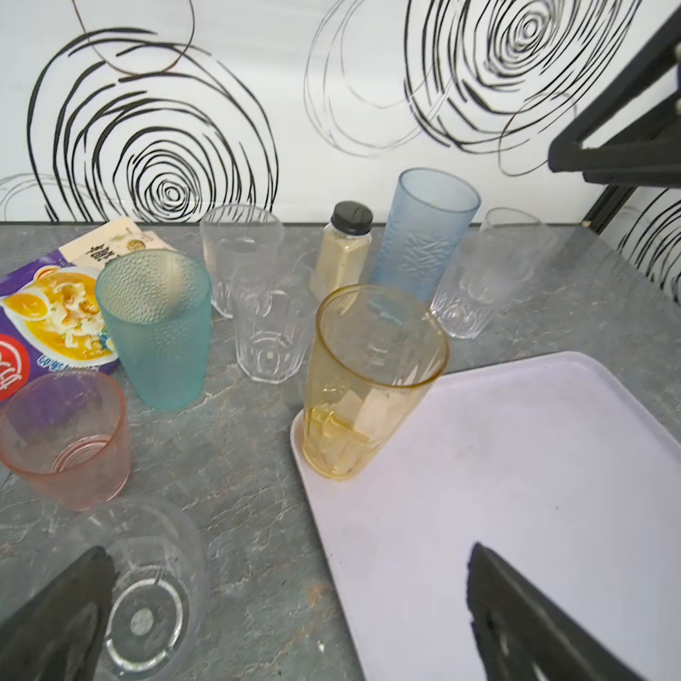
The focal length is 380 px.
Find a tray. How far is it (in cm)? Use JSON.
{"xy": [530, 462], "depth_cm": 35.6}
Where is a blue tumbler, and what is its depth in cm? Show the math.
Pixel: (425, 235)
Edges: (387, 219), (457, 246)
Size in the image = √((457 − 387)² + (246 − 219)²) = 75 px
Physical size ≈ 7.4 cm
Distance from the camera = focal length × physical size ÷ size in the image = 380 × 7.4 ÷ 75 = 37.5 cm
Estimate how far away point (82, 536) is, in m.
0.27
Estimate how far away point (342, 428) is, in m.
0.26
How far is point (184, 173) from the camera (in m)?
0.53
